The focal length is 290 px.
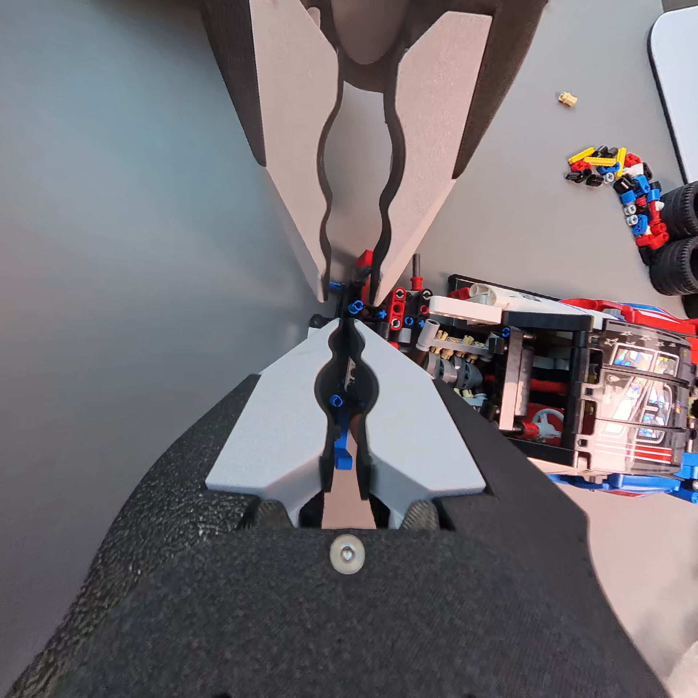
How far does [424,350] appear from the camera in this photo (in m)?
0.155

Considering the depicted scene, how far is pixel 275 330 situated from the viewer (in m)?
0.168

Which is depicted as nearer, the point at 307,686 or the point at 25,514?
the point at 307,686

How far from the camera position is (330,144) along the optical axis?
176mm

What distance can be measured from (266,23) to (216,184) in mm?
92

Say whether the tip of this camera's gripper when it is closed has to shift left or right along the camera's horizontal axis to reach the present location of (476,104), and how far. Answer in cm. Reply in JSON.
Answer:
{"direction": "right", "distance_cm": 4.1}

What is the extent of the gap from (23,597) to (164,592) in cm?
17.5

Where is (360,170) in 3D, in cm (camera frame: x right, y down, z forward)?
(0.7, -11.0, 18.1)

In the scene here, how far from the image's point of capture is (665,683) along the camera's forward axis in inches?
8.89

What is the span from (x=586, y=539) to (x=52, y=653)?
0.269 metres

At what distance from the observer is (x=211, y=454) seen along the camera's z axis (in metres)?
0.070

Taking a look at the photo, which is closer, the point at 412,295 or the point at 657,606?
the point at 412,295

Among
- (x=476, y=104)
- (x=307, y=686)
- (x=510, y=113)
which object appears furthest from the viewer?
(x=510, y=113)

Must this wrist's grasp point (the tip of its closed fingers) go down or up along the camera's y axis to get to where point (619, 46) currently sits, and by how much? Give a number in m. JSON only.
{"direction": "up", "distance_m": 0.227}

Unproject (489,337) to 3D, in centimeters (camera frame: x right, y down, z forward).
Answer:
(7.7, -0.6, 16.1)

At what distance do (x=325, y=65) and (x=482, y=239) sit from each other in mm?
152

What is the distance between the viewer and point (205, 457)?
7.0 centimetres

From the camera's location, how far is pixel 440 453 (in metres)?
0.071

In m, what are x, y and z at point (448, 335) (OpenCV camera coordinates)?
(0.057, -0.008, 0.167)

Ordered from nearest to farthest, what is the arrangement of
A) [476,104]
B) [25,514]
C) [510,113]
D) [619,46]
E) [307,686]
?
[307,686], [476,104], [25,514], [510,113], [619,46]

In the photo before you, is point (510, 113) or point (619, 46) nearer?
point (510, 113)

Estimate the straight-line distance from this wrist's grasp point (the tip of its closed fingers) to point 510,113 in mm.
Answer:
199

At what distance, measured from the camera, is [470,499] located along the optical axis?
6.2 cm

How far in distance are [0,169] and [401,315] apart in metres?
0.204

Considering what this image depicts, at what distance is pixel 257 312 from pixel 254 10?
0.115 metres

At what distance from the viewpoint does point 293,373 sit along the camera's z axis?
97 millimetres

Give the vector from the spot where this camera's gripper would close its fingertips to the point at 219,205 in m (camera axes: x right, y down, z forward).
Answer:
(-0.071, -0.064, 0.008)
